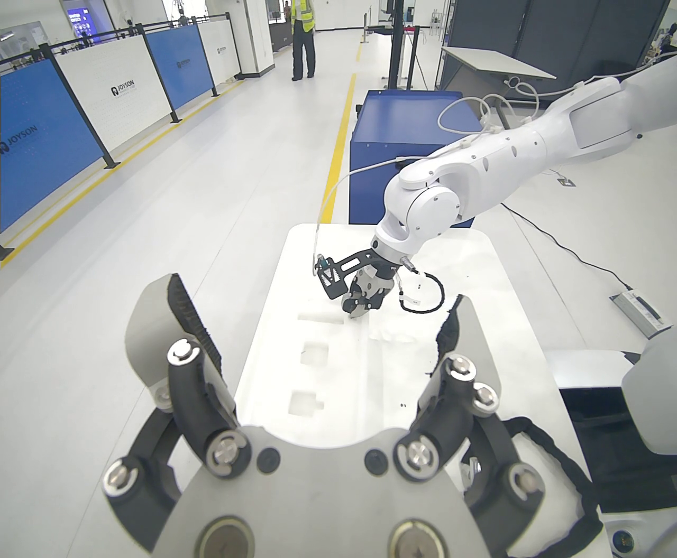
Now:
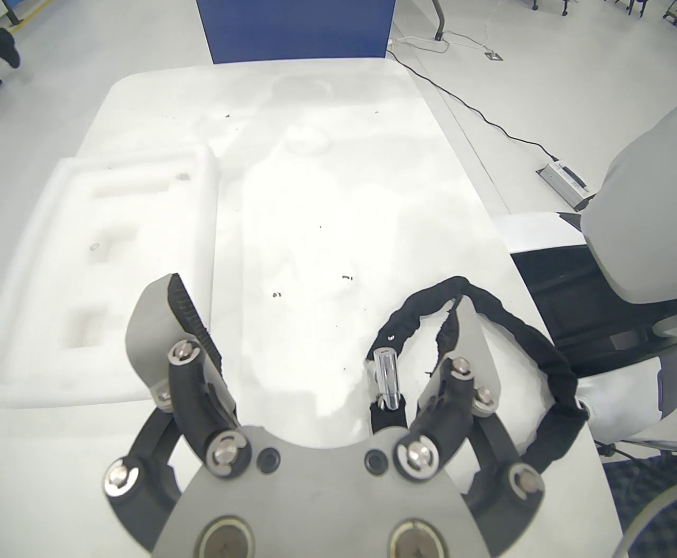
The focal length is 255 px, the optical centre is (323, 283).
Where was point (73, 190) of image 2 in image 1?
[282, 311]
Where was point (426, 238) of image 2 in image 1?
[503, 382]
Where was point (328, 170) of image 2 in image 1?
[434, 319]
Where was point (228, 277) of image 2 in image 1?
[372, 386]
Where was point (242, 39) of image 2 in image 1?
[373, 207]
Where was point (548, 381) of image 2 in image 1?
[581, 499]
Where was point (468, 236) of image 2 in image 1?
[534, 386]
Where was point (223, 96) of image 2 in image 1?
hidden
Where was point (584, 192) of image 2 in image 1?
[658, 323]
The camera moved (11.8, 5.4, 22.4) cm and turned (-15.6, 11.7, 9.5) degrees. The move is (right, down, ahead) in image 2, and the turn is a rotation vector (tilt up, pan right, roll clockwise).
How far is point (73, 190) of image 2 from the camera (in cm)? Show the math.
Match in image 1: (282, 311)
Lens distortion: too large to triangulate
Depth ≈ 30.2 cm
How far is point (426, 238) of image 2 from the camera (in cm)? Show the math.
Match in image 1: (503, 382)
Lens distortion: too large to triangulate
Depth ≈ 31.7 cm
